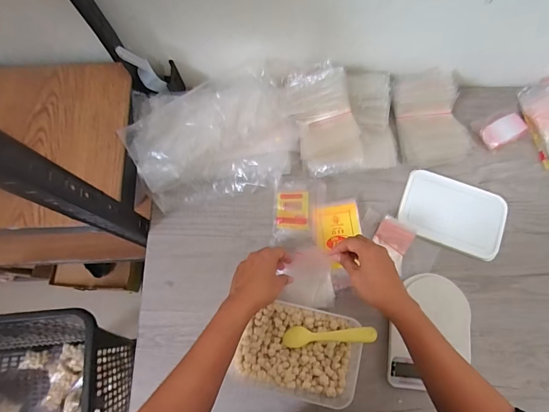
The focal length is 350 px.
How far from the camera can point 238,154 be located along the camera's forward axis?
24.71 inches

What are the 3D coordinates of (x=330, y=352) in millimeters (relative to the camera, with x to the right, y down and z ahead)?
(90, 232, 551)

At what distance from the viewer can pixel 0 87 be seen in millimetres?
630

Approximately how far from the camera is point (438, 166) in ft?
2.08

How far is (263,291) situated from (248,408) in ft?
0.73

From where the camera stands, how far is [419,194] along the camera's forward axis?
2.082ft

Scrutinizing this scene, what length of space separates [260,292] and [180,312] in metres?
0.22

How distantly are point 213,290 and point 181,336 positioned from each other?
9.0 cm

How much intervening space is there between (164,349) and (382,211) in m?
0.45

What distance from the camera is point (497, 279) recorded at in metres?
0.59

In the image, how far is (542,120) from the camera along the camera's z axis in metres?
0.63

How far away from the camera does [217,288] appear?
0.62 m

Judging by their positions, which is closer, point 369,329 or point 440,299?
point 369,329

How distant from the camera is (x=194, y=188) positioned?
65.4cm

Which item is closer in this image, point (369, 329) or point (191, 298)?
point (369, 329)

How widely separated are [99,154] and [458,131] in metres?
0.63

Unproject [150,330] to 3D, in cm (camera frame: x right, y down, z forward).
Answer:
(-20.8, 21.1, 60.8)

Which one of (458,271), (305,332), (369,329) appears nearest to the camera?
(369,329)

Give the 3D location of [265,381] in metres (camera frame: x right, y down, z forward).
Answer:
(-0.013, 0.267, 0.531)

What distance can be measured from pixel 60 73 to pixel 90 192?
0.29 meters

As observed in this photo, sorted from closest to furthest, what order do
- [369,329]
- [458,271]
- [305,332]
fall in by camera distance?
[369,329], [305,332], [458,271]

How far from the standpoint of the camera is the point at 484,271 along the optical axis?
598mm

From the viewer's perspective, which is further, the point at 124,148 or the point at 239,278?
the point at 124,148
